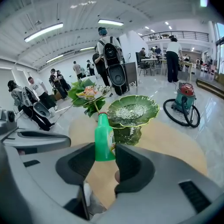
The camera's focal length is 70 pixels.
(1) will need to grip the green bottle at pixel 103,139, how wide is it
Use millimeters.
Solution: about 33 millimeters
(2) Of the green bottle at pixel 103,139 and the tiered leaf-dish stand at pixel 133,112, which lies nearer to the camera?
Solution: the green bottle
